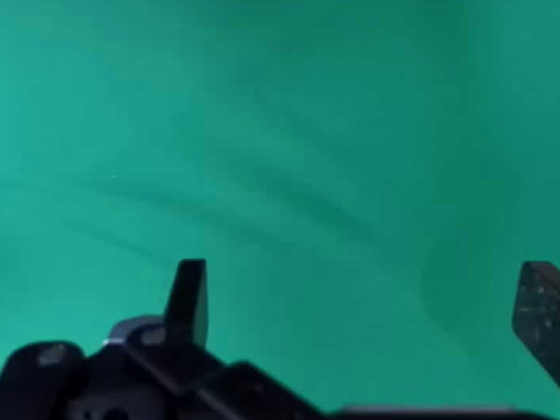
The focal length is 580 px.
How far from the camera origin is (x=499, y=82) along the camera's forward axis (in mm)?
587

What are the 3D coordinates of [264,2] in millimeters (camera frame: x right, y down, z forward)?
(-14, -186, 520)

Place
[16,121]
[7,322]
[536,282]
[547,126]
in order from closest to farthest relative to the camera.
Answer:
[536,282]
[16,121]
[7,322]
[547,126]

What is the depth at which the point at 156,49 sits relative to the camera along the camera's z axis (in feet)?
1.68

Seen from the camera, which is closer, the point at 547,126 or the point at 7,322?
the point at 7,322

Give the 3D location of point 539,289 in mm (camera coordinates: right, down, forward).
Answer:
(66, 20, 150)

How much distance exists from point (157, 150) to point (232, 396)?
18.37 inches

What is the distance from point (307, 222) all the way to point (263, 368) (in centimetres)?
16.9

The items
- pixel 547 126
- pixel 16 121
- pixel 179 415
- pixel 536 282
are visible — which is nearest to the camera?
pixel 179 415

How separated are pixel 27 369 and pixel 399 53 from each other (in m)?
0.52

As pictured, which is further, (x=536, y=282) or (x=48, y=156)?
(x=48, y=156)

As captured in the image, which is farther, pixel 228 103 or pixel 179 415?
pixel 228 103

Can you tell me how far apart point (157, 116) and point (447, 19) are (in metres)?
0.29

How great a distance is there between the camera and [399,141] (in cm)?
58.2

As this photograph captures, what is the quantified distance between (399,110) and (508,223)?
18.3 centimetres

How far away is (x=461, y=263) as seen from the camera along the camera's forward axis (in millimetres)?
637

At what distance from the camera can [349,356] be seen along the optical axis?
25.23 inches

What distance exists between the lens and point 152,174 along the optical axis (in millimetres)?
540

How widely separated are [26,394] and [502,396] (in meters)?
0.71

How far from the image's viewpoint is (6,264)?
535 mm

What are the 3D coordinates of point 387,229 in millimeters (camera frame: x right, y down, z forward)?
(111, 20, 606)

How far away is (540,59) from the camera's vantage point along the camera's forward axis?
0.59m

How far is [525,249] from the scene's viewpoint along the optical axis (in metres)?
0.65
